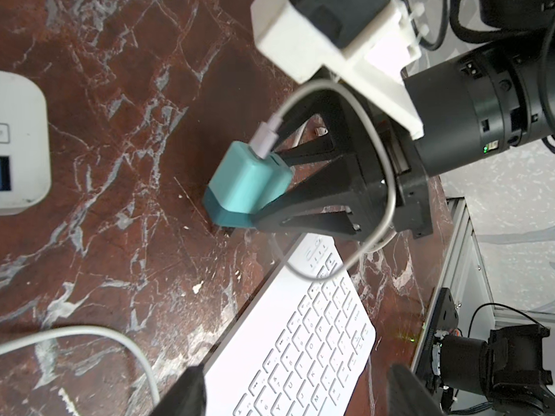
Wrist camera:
TCP correction for the teal charger block:
left by 2.7 cm, up by 0.5 cm
the teal charger block ahead of fingertips along the tool axis:
11.6 cm
